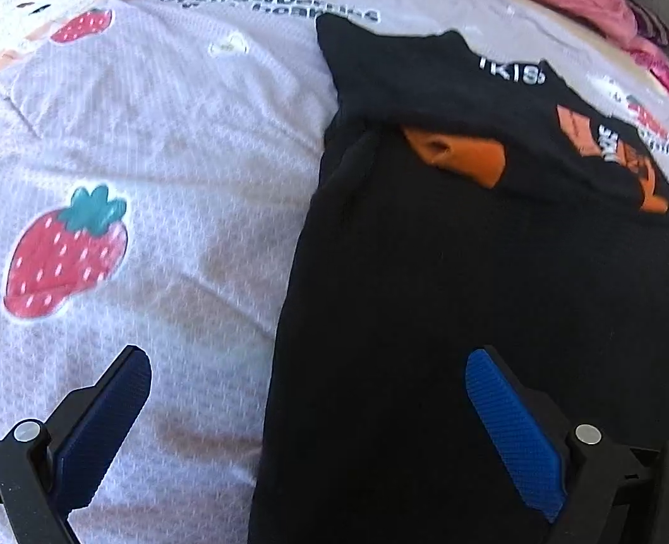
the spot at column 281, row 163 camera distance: 21 centimetres.
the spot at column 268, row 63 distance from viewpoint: 26 centimetres.
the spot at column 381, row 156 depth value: 21 centimetres.
